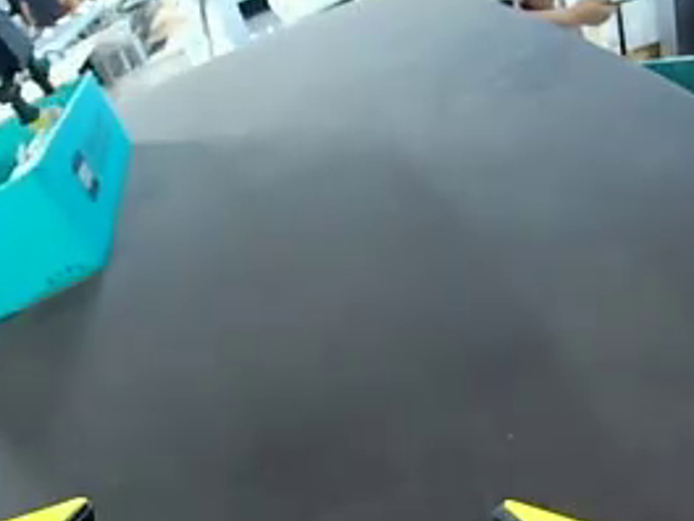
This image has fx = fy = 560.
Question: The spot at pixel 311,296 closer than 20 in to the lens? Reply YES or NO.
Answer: YES

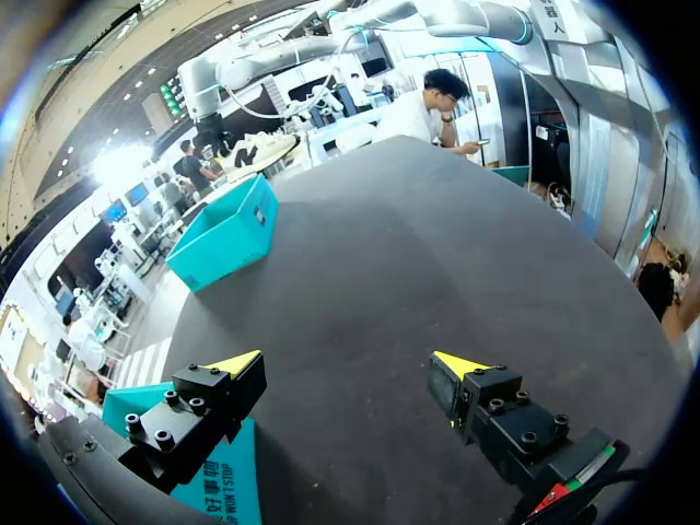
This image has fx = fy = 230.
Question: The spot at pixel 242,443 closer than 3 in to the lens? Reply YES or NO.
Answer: NO

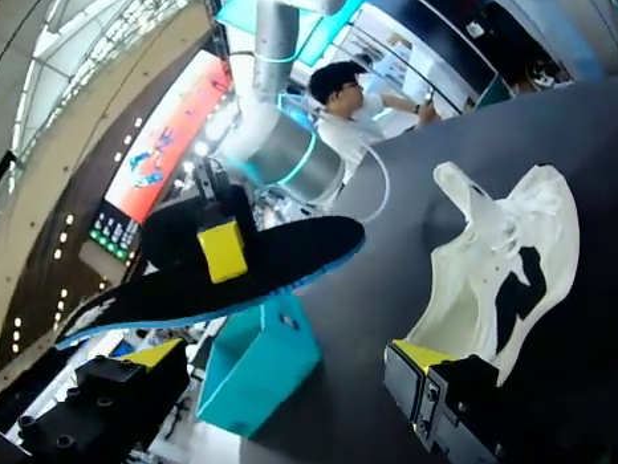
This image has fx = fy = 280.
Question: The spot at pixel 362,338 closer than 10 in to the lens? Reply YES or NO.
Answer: NO

